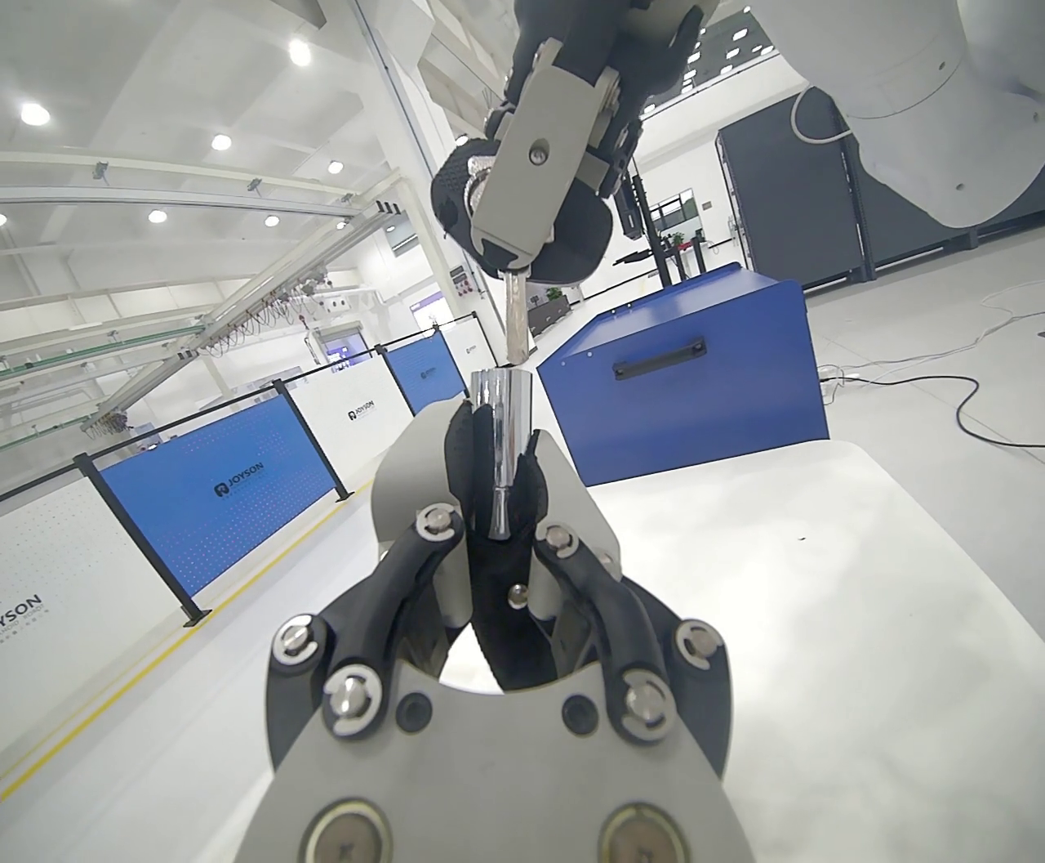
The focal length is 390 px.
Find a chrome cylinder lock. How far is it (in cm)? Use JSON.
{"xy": [503, 410], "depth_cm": 11.4}
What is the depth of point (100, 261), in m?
4.053
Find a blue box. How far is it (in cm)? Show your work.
Position in the image: (686, 383)
Edges: (548, 397), (811, 344)
Span in the image = √((811 − 548)² + (397 − 344)²) = 268 px
Actual span ≈ 40.4 cm
Depth = focal length × actual span ÷ span in the image = 390 × 40.4 ÷ 268 = 58.8 cm
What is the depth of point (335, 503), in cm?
357.7
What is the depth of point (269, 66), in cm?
344.8
